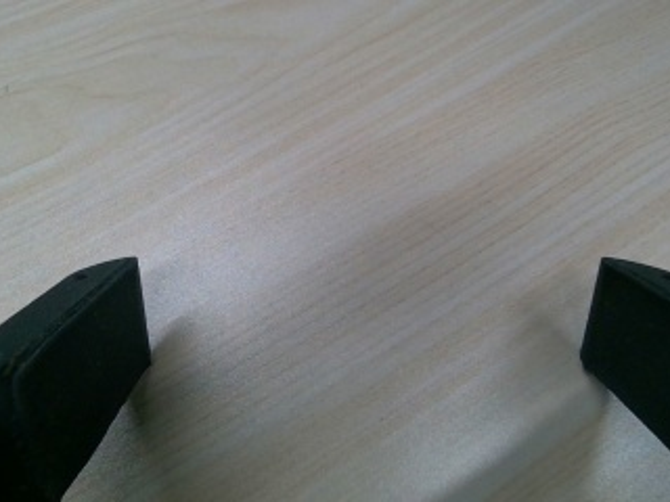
For the surface at 497,295 versus the surface at 93,404, closer to the camera is the surface at 93,404.
By my estimate, the surface at 287,160 is 12.4cm from the camera.
Depth-wise, of the surface at 262,155 and the surface at 581,385, the nearer is the surface at 581,385.
The distance separating the surface at 275,28 and the surface at 262,155 is roughly 5.0cm.
In this photo, of the surface at 650,216 and the surface at 275,28, the more distant one is the surface at 275,28.
